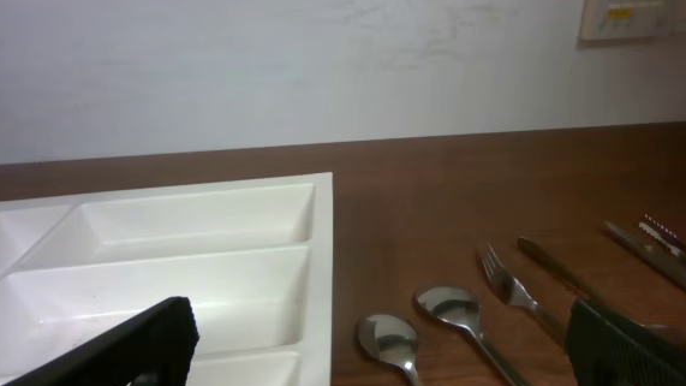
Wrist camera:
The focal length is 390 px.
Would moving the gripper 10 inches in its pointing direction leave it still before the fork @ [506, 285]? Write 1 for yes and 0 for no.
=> 0
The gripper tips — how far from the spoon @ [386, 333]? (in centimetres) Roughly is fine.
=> 22 centimetres
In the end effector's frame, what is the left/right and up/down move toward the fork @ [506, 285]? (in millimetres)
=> 109 millimetres to the right; 152 millimetres down
